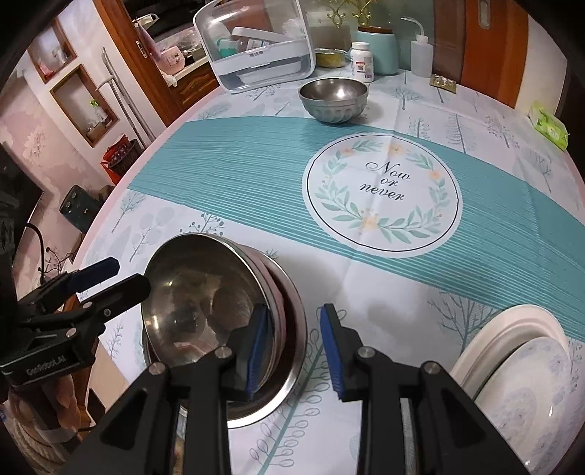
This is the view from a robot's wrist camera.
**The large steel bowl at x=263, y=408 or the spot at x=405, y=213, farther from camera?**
The spot at x=405, y=213, I'd say.

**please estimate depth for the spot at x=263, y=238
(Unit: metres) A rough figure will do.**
Roughly 0.24 metres.

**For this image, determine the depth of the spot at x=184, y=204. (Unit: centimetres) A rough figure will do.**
Depth: 30 centimetres.

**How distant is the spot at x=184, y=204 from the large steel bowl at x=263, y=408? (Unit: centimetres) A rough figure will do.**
It's about 29 centimetres.

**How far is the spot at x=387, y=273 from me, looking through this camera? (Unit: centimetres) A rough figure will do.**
Its depth is about 20 centimetres.

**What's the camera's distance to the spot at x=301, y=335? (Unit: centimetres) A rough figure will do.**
The spot at x=301, y=335 sits about 14 centimetres away.

